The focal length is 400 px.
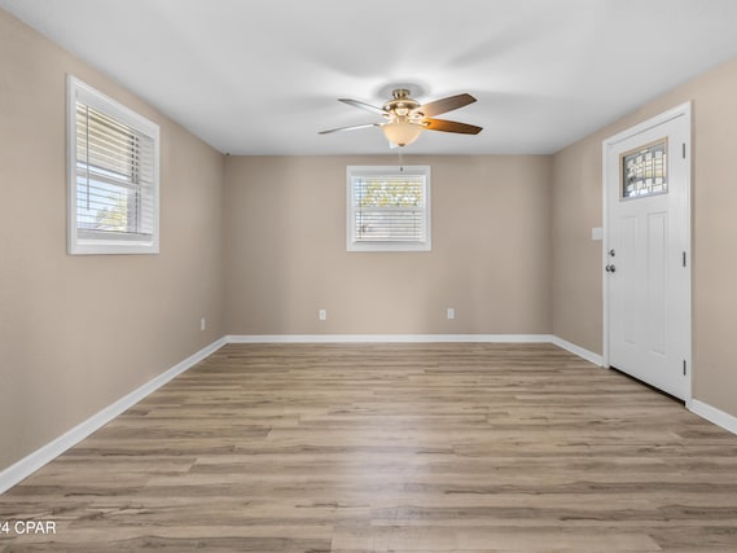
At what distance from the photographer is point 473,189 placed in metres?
5.09

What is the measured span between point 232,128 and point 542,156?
372 centimetres

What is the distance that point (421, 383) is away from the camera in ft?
11.5

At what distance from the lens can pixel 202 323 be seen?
178 inches

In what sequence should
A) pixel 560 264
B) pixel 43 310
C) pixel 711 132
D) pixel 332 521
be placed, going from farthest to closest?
pixel 560 264 → pixel 711 132 → pixel 43 310 → pixel 332 521

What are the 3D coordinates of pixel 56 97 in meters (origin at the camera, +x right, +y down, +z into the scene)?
(-1.78, -1.02, 2.33)

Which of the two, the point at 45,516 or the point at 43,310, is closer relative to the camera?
the point at 45,516

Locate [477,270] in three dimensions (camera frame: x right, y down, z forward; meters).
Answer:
(1.40, -0.08, 5.11)

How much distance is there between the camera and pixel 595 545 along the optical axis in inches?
60.1

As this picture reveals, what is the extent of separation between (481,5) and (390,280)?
11.3 ft

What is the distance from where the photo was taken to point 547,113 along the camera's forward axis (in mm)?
3511

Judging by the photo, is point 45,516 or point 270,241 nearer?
point 45,516

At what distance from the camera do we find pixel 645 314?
132 inches

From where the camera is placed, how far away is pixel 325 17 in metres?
2.11

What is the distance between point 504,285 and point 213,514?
4.24 metres

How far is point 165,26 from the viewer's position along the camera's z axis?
7.21ft

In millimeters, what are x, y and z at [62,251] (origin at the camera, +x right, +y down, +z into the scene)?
(-1781, -144, 2375)

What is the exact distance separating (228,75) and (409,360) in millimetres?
3068

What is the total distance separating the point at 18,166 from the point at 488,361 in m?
3.98

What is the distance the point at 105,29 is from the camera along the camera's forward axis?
2.22 m

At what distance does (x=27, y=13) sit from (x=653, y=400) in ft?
15.2

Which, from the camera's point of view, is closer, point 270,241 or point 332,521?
point 332,521

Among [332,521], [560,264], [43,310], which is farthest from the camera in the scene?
[560,264]
